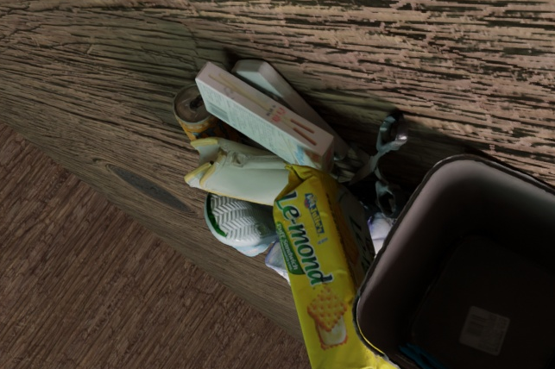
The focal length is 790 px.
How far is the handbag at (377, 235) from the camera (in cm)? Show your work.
Edge pixels: (264, 263), (393, 223)
True size ≈ 17.4 cm
Size in the image = √((393 - 264)² + (263 - 223)²) = 135 px
Distance from the camera = focal length × true size / size in the image = 790 × 17.4 / 135 = 101.8 cm
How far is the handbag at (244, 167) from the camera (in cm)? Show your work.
Edge pixels: (192, 146), (289, 171)
True size ≈ 12.0 cm
Size in the image = √((289 - 192)² + (171 - 146)²) = 100 px
Distance from the camera = focal length × true size / size in the image = 790 × 12.0 / 100 = 94.8 cm
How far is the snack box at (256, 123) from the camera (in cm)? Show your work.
Edge pixels: (195, 79), (331, 160)
True size ≈ 16.6 cm
Size in the image = √((331 - 195)² + (160 - 79)²) = 158 px
Distance from the camera = focal length × true size / size in the image = 790 × 16.6 / 158 = 83.0 cm
